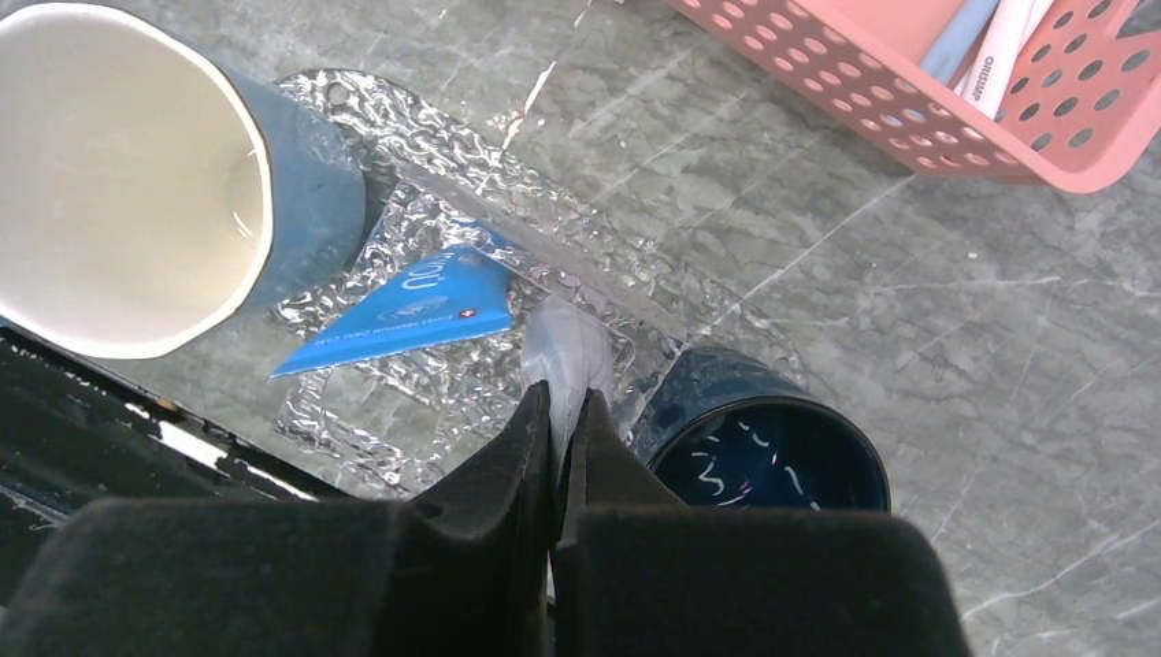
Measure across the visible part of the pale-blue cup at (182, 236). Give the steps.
Real size ≈ 7.3 cm
Endpoints: (182, 43), (182, 346)
Size in the image = 346 - 43 = 303 px
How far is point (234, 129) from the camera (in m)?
0.218
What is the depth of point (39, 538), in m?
0.270
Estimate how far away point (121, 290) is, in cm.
16.9
